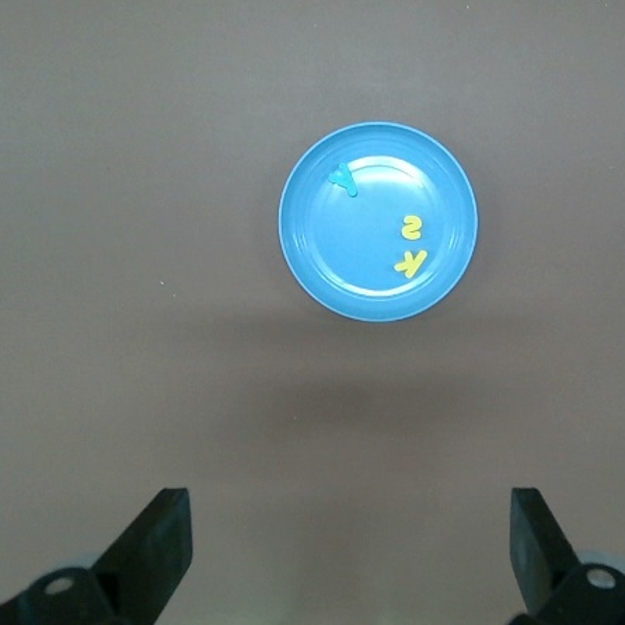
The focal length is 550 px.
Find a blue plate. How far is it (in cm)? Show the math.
Pixel: (377, 205)
Edges: (378, 122), (378, 321)
Apparent span = 321 - 122 = 199 px
Actual span: about 19.8 cm
Depth = focal length * actual span / apparent span = 550 * 19.8 / 199 = 54.7 cm
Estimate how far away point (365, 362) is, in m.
0.588
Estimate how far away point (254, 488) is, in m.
0.609
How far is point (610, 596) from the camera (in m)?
0.099
